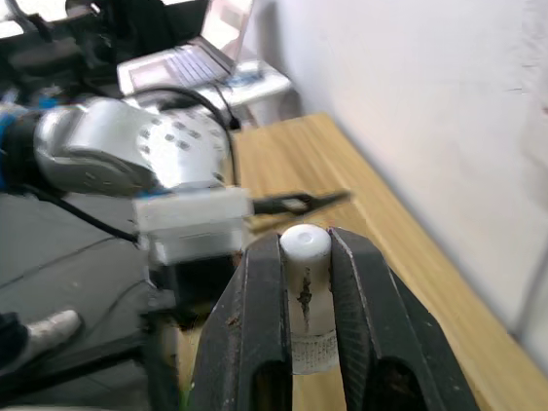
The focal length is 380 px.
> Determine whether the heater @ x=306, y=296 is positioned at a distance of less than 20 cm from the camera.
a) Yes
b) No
a
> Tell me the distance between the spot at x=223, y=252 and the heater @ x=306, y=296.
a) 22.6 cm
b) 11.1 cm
b
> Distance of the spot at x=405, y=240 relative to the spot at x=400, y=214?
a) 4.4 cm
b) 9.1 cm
a
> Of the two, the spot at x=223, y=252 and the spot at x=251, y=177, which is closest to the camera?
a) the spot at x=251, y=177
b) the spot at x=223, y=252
b
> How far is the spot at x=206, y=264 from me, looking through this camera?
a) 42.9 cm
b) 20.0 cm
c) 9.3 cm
b
